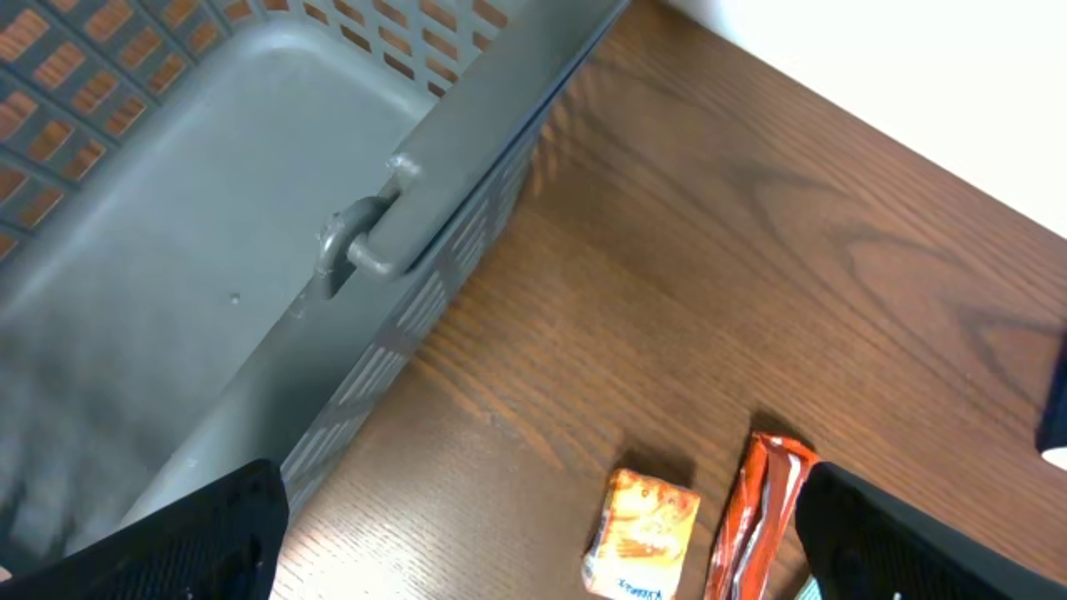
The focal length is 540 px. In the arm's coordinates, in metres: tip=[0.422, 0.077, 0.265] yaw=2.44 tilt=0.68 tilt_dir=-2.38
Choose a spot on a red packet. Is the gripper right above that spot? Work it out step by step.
Red packet: pixel (779, 460)
Where the gripper would land: (499, 441)
Error right in the picture ≈ 0.179 m
Error up in the picture ≈ -0.012 m
Picture right, in the arm's axes = (cos(yaw), sin(yaw)) = (cos(2.44), sin(2.44)) = (-0.764, 0.645)
Picture up, in the arm's axes = (-sin(yaw), cos(yaw)) = (-0.645, -0.764)
Move = error right × picture right + error up × picture up = 0.179 × (-0.764, 0.645) + (-0.012) × (-0.645, -0.764) = (-0.129, 0.125) m
Goal = tip + move = (0.422, 0.077) + (-0.129, 0.125) = (0.293, 0.202) m
Length of the move = √((-0.129)² + 0.125²) = 0.180 m
Lined up (within 0.02 m)? 0.180 ≥ 0.02, so no
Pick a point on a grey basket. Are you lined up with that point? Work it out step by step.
Grey basket: pixel (217, 122)
Where the gripper would land: (499, 441)
Error right in the picture ≈ -0.184 m
Error up in the picture ≈ 0.196 m
Picture right, in the arm's axes = (cos(yaw), sin(yaw)) = (cos(2.44), sin(2.44)) = (-0.764, 0.645)
Picture up, in the arm's axes = (-sin(yaw), cos(yaw)) = (-0.645, -0.764)
Move = error right × picture right + error up × picture up = -0.184 × (-0.764, 0.645) + 0.196 × (-0.645, -0.764) = (0.014, -0.268) m
Goal = tip + move = (0.422, 0.077) + (0.014, -0.268) = (0.436, -0.191) m
Length of the move = √(0.014² + (-0.268)²) = 0.268 m
Lined up (within 0.02 m)? 0.268 ≥ 0.02, so no
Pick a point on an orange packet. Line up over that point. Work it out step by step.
Orange packet: pixel (636, 557)
Where the gripper would land: (499, 441)
Error right in the picture ≈ 0.082 m
Error up in the picture ≈ -0.067 m
Picture right, in the arm's axes = (cos(yaw), sin(yaw)) = (cos(2.44), sin(2.44)) = (-0.764, 0.645)
Picture up, in the arm's axes = (-sin(yaw), cos(yaw)) = (-0.645, -0.764)
Move = error right × picture right + error up × picture up = 0.082 × (-0.764, 0.645) + (-0.067) × (-0.645, -0.764) = (-0.019, 0.104) m
Goal = tip + move = (0.422, 0.077) + (-0.019, 0.104) = (0.403, 0.181) m
Length of the move = √((-0.019)² + 0.104²) = 0.106 m
Lined up before the move (within 0.02 m)? 0.106 ≥ 0.02, so no
